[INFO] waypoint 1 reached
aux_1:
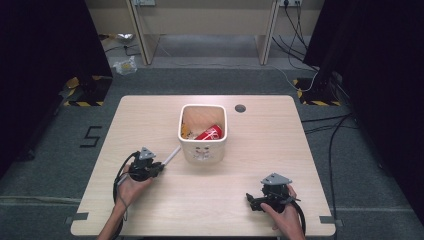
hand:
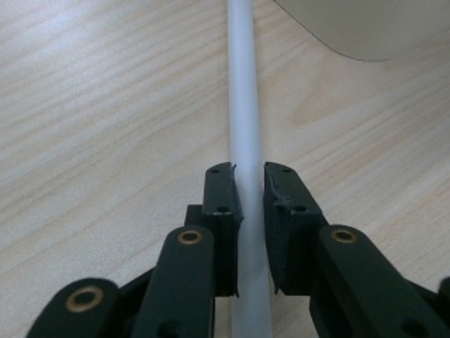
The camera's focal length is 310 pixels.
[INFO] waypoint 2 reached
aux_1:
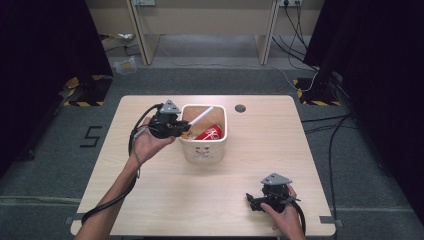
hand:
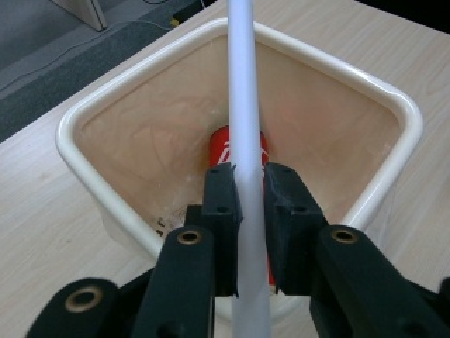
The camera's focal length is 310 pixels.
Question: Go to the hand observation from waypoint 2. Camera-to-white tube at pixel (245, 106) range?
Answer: 11.8cm.

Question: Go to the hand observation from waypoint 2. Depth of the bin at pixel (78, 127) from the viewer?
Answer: 17.1cm.

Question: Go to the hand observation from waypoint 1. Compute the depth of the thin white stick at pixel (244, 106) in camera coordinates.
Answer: 11.7cm.

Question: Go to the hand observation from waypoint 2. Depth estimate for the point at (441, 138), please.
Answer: 33.4cm.

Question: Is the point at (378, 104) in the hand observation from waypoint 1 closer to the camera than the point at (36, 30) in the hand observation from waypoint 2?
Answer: Yes.

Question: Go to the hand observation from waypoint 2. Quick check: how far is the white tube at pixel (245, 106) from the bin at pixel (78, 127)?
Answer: 10.5cm.

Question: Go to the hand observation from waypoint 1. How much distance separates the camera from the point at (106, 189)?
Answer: 11.6cm.

